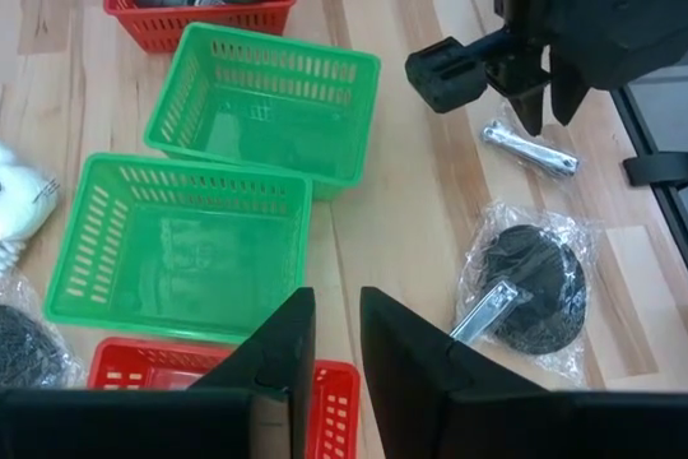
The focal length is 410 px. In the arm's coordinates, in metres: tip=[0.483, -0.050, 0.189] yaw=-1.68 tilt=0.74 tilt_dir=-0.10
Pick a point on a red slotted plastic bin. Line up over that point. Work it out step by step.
Red slotted plastic bin: at (136, 364)
Going straight down, the gripper lands at: (322, 367)
Offset right in the picture: about -0.122 m
Offset up in the picture: about 0.000 m
Picture right, in the arm's axes = (cos(yaw), sin(yaw)) = (cos(-1.68), sin(-1.68)) = (-0.109, -0.994)
Picture up, in the arm's axes = (-sin(yaw), cos(yaw)) = (0.994, -0.109)
Move = offset right * picture right + offset up * picture up = -0.122 * (-0.109, -0.994) + 0.000 * (0.994, -0.109) = (0.013, 0.121) m
Target = tip + move = (0.483, -0.050) + (0.013, 0.121) = (0.496, 0.071) m
Distance to move = sqrt(0.013^2 + 0.121^2) = 0.122 m
Already lined up (within 0.02 m)? 0.122 >= 0.02, so no
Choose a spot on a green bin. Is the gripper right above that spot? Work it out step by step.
Green bin: at (266, 102)
Going straight down, the gripper lands at: (322, 367)
Offset right in the picture: about -0.045 m
Offset up in the picture: about 0.220 m
Picture right, in the arm's axes = (cos(yaw), sin(yaw)) = (cos(-1.68), sin(-1.68)) = (-0.109, -0.994)
Picture up, in the arm's axes = (-sin(yaw), cos(yaw)) = (0.994, -0.109)
Move = offset right * picture right + offset up * picture up = -0.045 * (-0.109, -0.994) + 0.220 * (0.994, -0.109) = (0.224, 0.021) m
Target = tip + move = (0.483, -0.050) + (0.224, 0.021) = (0.707, -0.029) m
Distance to move = sqrt(0.224^2 + 0.021^2) = 0.225 m
Lined up (within 0.02 m)? 0.225 >= 0.02, so no
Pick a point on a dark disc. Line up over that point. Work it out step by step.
Dark disc: at (529, 259)
Going straight down, the gripper lands at: (322, 367)
Offset right in the picture: about 0.156 m
Offset up in the picture: about 0.075 m
Picture right, in the arm's axes = (cos(yaw), sin(yaw)) = (cos(-1.68), sin(-1.68)) = (-0.109, -0.994)
Picture up, in the arm's axes = (-sin(yaw), cos(yaw)) = (0.994, -0.109)
Move = offset right * picture right + offset up * picture up = 0.156 * (-0.109, -0.994) + 0.075 * (0.994, -0.109) = (0.058, -0.163) m
Target = tip + move = (0.483, -0.050) + (0.058, -0.163) = (0.541, -0.213) m
Distance to move = sqrt(0.058^2 + (-0.163)^2) = 0.173 m
Already lined up (within 0.02 m)? 0.173 >= 0.02, so no
